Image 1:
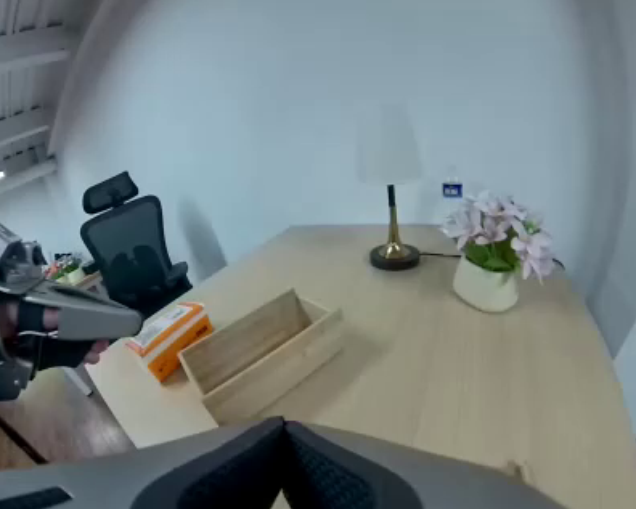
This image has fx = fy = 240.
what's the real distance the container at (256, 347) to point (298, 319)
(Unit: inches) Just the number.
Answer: 3.7
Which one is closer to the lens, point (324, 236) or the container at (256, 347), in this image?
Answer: container at (256, 347)
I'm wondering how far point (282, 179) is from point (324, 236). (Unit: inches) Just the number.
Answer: 14.5
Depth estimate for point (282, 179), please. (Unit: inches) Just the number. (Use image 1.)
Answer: 42.5
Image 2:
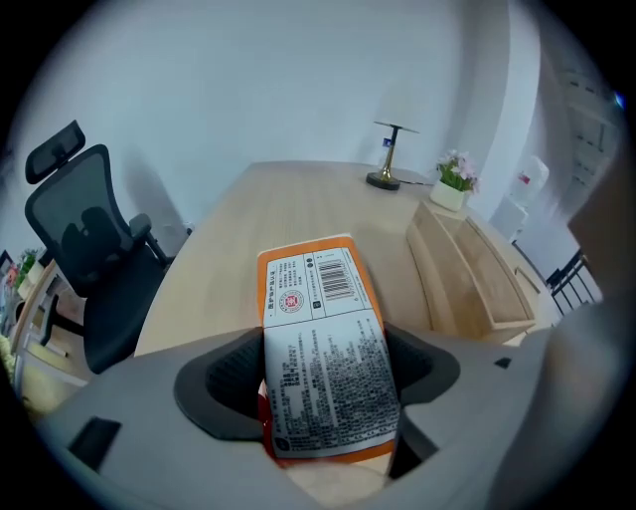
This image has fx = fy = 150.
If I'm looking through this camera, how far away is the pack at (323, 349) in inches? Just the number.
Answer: 2.7
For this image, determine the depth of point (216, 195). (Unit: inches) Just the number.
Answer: 27.8
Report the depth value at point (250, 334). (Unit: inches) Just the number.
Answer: 2.7
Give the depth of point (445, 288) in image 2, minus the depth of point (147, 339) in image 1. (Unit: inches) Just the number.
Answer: -7.6
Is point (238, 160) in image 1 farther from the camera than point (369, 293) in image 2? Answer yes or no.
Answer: yes
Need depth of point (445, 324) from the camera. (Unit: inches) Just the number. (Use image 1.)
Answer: 15.3
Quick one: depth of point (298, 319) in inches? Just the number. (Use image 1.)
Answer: 16.9
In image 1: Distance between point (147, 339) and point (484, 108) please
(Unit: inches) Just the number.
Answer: 41.7
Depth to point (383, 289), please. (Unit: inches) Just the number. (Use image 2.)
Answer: 7.4
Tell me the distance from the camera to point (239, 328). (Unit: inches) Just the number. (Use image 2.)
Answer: 5.4
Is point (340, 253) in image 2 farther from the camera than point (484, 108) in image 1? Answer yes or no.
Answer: no
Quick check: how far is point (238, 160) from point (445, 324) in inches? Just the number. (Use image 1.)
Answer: 44.4
